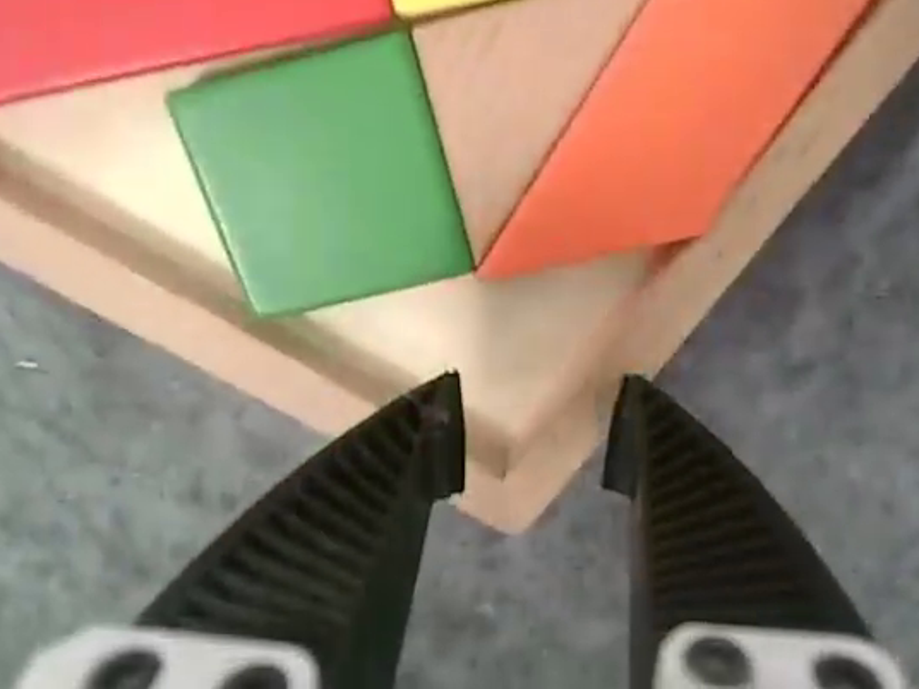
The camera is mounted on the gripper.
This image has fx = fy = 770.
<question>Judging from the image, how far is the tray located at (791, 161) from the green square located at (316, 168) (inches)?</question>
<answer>2.7</answer>
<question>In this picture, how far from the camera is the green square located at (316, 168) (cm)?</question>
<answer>11.0</answer>
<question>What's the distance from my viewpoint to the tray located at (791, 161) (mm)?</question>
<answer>110</answer>
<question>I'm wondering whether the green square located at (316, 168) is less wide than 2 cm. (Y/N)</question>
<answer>N.</answer>
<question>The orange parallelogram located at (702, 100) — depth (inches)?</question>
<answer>4.2</answer>
